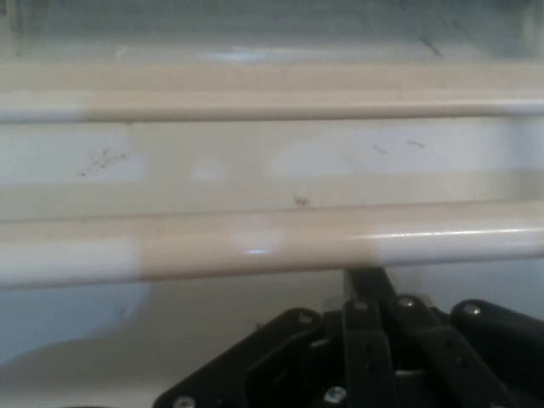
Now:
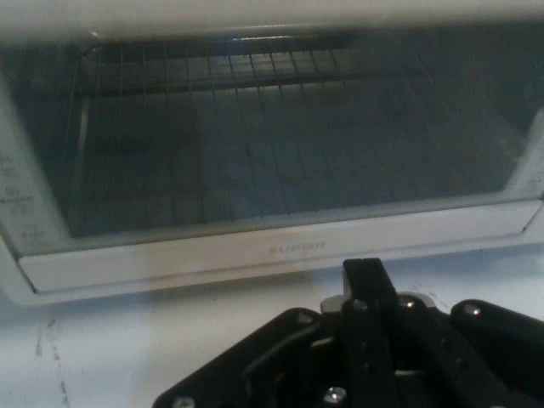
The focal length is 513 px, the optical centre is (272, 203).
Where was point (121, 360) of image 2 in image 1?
[86, 46]
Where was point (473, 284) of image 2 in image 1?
[503, 17]
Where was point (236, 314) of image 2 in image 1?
[224, 18]
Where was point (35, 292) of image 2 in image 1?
out of view
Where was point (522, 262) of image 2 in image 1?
out of view
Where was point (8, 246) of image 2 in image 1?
out of view
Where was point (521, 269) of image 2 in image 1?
out of view
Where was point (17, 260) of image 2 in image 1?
out of view
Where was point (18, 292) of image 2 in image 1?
out of view
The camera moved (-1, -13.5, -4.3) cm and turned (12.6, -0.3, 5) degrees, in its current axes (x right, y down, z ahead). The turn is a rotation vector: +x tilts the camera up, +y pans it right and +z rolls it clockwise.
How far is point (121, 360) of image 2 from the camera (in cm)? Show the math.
Match in image 1: (86, 46)
Lens distortion: small
Without the rotation = (86, 46) rotated by (-12.6, 0.3, -5) degrees = (88, 179)
Disparity in y = 179 - 360 = -181 px
Pixels from centre = 179 - 203 = -24 px
Depth = (focal length * move down - pixels from centre * move ahead) / disparity = (513 * (-13.5) - (-24) * (-4.3)) / (-181) = (-6925.5 - 103.2) / (-181) = -7028.7 / (-181) = 38.8 cm
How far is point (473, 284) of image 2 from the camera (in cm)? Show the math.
Match in image 1: (503, 17)
Lens distortion: small
Without the rotation = (503, 17) rotated by (-12.6, 0.3, -5) degrees = (482, 119)
Disparity in y = 119 - 284 = -165 px
Pixels from centre = 119 - 203 = -84 px
Depth = (focal length * move down - pixels from centre * move ahead) / disparity = (513 * (-13.5) - (-84) * (-4.3)) / (-165) = (-6925.5 - 361.2) / (-165) = -7286.7 / (-165) = 44.2 cm
